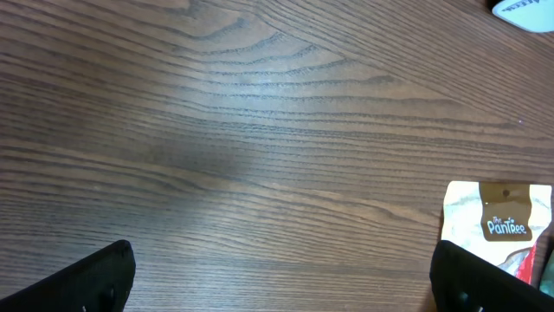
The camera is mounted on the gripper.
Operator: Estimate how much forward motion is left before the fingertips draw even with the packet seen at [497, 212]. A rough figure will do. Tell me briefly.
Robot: The packet seen at [497, 212]: 19 centimeters.
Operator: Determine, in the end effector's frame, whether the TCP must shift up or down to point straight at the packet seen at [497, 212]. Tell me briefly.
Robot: Move the gripper down.
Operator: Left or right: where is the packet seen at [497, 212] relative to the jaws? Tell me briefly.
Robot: Right!
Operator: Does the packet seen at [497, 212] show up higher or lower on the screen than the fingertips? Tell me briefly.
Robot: The packet seen at [497, 212] is higher in the photo.
